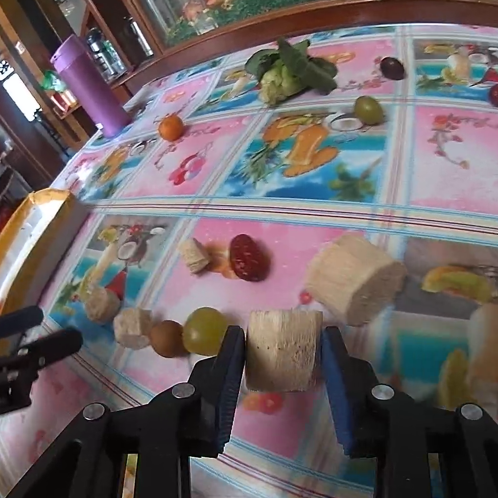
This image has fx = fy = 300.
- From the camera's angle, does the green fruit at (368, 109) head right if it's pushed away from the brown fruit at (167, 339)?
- yes
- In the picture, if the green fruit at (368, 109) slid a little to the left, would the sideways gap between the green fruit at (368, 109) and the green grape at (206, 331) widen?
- no
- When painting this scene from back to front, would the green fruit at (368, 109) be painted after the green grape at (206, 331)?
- no
